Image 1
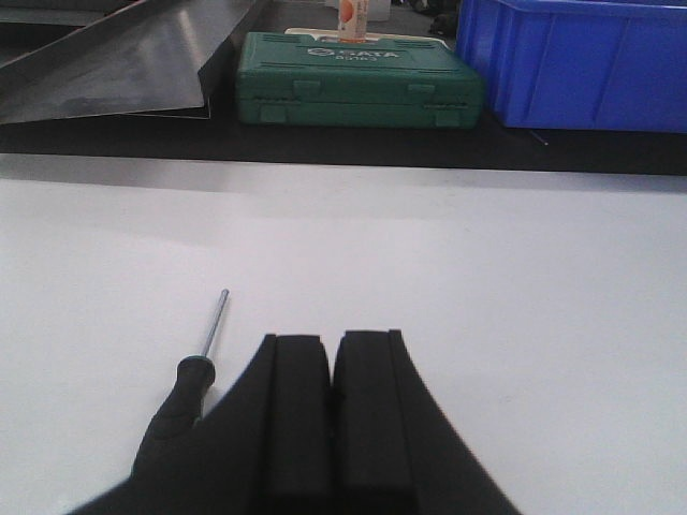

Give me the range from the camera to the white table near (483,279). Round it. Looks like 51 cm.
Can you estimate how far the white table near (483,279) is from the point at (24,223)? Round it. Straight line: 46 cm.
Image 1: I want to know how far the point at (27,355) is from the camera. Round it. Its depth is about 39 cm.
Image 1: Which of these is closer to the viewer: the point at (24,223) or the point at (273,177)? The point at (24,223) is nearer the lens.
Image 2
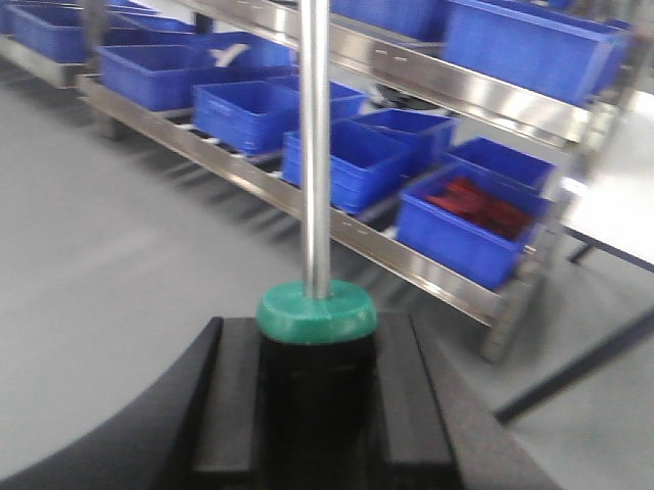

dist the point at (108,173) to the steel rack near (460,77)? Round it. The distance is about 164 cm.
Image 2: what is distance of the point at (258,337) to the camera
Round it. I'd say 11 cm.
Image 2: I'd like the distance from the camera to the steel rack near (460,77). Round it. About 118 cm.
